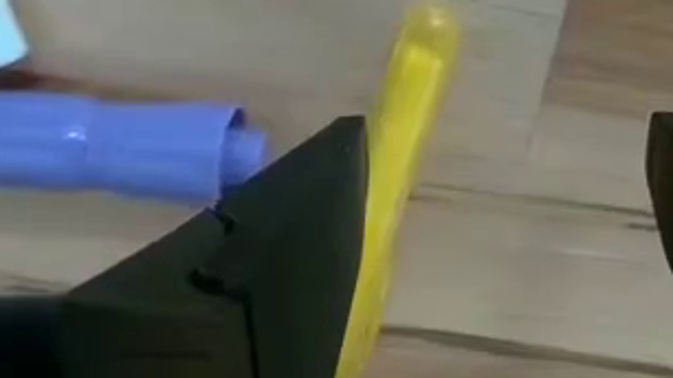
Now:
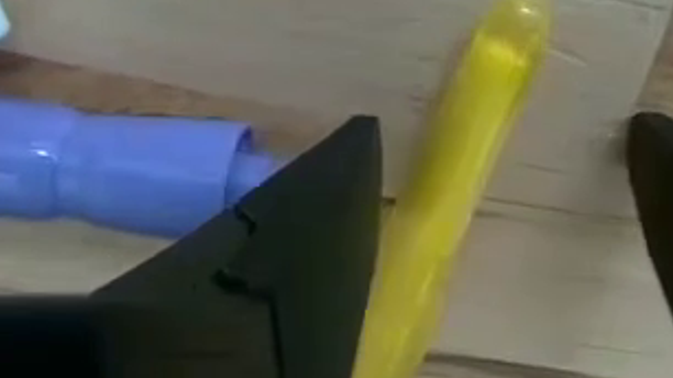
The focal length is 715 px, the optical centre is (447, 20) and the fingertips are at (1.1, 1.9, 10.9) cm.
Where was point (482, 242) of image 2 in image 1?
[420, 222]
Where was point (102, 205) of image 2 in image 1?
[120, 178]
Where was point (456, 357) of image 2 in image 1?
[402, 328]
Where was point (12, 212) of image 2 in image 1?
[44, 185]
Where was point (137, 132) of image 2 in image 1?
[147, 115]
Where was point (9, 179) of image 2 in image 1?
[40, 158]
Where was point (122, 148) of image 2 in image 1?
[134, 130]
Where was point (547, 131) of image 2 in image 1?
[466, 122]
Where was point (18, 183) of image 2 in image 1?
[48, 161]
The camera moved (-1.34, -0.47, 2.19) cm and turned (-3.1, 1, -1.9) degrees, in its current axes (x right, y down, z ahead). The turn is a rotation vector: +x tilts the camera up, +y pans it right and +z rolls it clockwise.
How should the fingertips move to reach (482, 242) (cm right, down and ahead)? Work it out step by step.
Match in image 1: (420, 222)
Lens distortion: small
With the camera's turn undone = (420, 222) rotated by (3.1, -1, 1.9) degrees = (402, 180)
Shift in x = 402 - 482 = -80 px
Pixels from centre = 402 - 447 = -45 px
Depth = (focal length * move right - pixels from centre * move ahead) / shift = (715 * (-1.34) - (-45) * 2.19) / (-80) = (-958.1 - (-98.55)) / (-80) = -859.55 / (-80) = 10.7 cm
Right of the camera = (x - centre x) * depth / focal length = (482 - 447) * 10.7 / 715 = 0.5 cm
Down from the camera = (y - centre y) * depth / focal length = (242 - 20) * 10.7 / 715 = 3.3 cm
From the fingertips = (right, down, depth) - fingertips = (0.5, 3.3, 10.7) - (1.1, 1.9, 10.9) = (-0.6, 1.4, -0.2) cm
Between the fingers? maybe
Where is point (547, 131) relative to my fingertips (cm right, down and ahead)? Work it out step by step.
Match in image 1: (466, 122)
Lens distortion: small
With the camera's turn undone = (466, 122) rotated by (3.1, -1, 1.9) degrees = (451, 83)
Shift in x = 451 - 547 = -96 px
Pixels from centre = 451 - 447 = 4 px
Depth = (focal length * move right - pixels from centre * move ahead) / shift = (715 * (-1.34) - 4 * 2.19) / (-96) = (-958.1 - 8.76) / (-96) = -966.86 / (-96) = 10.1 cm
Right of the camera = (x - centre x) * depth / focal length = (547 - 447) * 10.1 / 715 = 1.4 cm
Down from the camera = (y - centre y) * depth / focal length = (131 - 20) * 10.1 / 715 = 1.6 cm
From the fingertips = (right, down, depth) - fingertips = (1.4, 1.6, 10.1) - (1.1, 1.9, 10.9) = (0.3, -0.3, -0.8) cm
Between the fingers? yes
